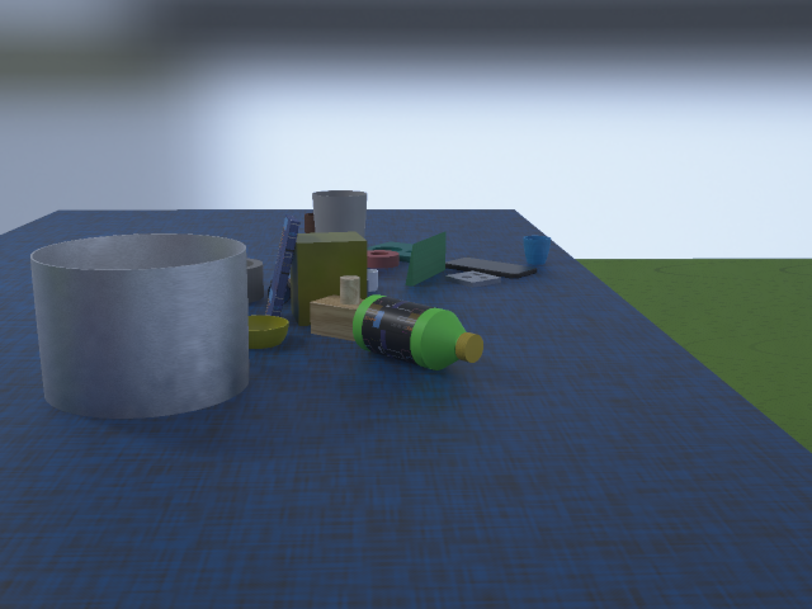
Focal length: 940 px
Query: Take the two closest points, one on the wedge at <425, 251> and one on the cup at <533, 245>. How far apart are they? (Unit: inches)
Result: 5.8 inches.
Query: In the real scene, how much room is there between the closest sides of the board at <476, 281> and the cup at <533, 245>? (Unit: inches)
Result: 5.6 inches.
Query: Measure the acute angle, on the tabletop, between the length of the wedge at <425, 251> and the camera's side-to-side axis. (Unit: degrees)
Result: 67°.
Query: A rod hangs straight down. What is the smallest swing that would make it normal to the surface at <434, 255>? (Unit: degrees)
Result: 90°.
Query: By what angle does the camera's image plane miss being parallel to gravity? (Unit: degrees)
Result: 13°.
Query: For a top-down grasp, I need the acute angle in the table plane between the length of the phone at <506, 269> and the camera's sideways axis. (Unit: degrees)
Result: 39°.
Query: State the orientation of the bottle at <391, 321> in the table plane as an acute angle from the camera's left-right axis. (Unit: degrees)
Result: 44°.
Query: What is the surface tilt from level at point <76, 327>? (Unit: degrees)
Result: 89°.
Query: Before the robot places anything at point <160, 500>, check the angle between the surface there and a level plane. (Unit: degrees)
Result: 0°.
